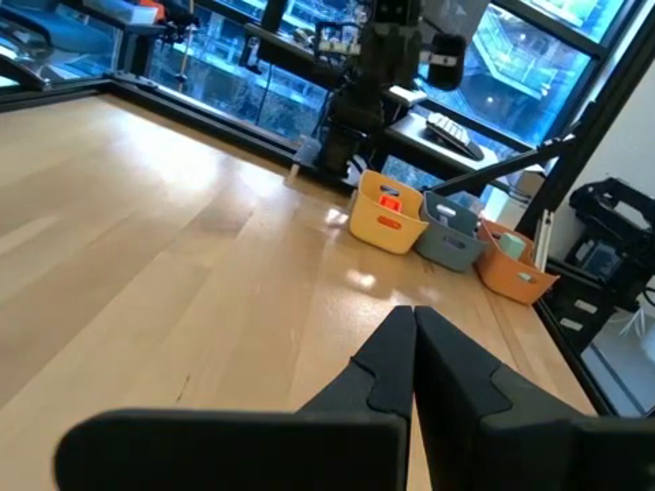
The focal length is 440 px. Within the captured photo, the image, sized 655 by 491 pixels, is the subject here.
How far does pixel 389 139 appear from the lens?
113.7 centimetres

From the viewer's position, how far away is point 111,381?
27.7cm

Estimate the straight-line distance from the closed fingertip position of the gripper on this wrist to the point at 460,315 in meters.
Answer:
0.45

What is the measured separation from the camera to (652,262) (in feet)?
2.46

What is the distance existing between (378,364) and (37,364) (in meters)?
0.27

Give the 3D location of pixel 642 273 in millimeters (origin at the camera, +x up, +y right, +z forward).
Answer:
(-52, 589, 765)

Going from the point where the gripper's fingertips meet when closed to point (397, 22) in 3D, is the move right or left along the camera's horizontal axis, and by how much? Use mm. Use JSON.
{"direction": "right", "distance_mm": 71}

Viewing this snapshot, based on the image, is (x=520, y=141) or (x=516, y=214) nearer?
(x=516, y=214)

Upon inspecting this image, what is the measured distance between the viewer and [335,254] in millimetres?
546

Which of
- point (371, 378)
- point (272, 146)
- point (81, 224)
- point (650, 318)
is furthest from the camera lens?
point (650, 318)

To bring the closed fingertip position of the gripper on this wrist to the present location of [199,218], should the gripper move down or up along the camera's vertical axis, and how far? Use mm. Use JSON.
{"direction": "up", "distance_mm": 49}

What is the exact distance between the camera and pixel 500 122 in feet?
11.41

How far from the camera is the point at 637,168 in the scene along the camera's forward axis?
2877mm

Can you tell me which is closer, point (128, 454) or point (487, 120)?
point (128, 454)

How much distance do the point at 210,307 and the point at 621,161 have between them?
3.34 metres

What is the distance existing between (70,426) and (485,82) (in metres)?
3.70

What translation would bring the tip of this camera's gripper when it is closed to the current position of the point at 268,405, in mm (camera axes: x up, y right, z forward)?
(-89, -61, 195)

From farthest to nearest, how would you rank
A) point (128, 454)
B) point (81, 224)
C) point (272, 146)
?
point (272, 146), point (81, 224), point (128, 454)

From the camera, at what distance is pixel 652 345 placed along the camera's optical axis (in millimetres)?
3038

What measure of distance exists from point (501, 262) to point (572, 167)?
23.2 cm

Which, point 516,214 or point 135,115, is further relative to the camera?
point 516,214

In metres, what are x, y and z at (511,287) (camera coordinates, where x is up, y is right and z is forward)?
(-0.061, 0.269, 0.622)

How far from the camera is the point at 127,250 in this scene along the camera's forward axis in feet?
1.31

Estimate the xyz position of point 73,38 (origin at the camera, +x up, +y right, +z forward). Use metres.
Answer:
(1.235, -1.508, 2.787)

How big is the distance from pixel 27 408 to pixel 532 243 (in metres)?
0.71

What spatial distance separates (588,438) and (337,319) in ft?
1.30

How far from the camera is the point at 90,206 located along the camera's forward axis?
438 mm
